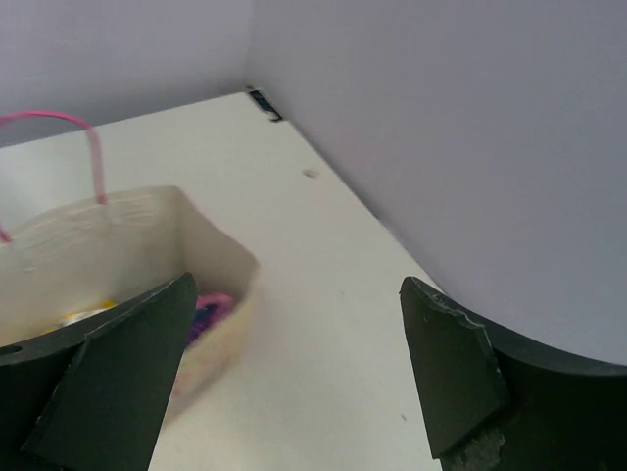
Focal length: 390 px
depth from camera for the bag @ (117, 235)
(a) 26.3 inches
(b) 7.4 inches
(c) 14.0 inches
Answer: (c)
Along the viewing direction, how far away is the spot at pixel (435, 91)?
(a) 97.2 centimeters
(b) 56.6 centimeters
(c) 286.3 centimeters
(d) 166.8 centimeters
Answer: (b)
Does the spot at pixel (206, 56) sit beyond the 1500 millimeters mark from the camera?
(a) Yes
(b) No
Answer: (b)
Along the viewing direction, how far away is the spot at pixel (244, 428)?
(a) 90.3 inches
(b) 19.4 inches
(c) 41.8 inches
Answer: (b)
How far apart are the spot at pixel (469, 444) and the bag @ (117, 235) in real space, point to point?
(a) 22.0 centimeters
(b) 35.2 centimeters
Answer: (b)
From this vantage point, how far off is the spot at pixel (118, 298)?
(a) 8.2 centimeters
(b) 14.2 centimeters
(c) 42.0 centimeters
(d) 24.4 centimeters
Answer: (c)
